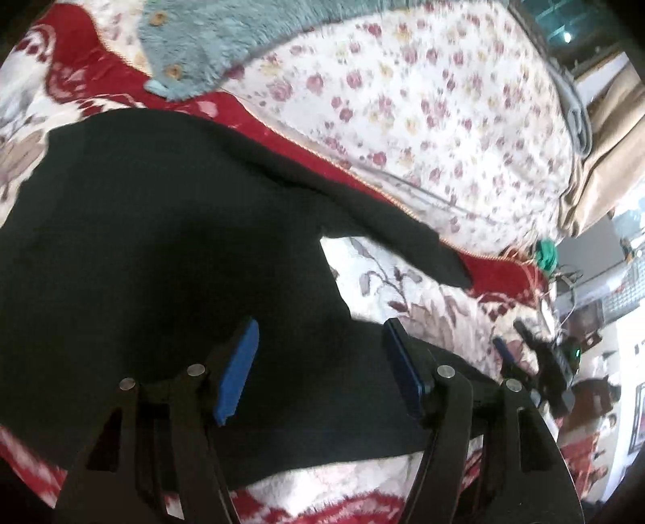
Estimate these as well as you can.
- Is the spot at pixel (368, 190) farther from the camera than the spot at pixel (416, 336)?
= yes
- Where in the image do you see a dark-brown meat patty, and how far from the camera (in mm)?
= not in frame
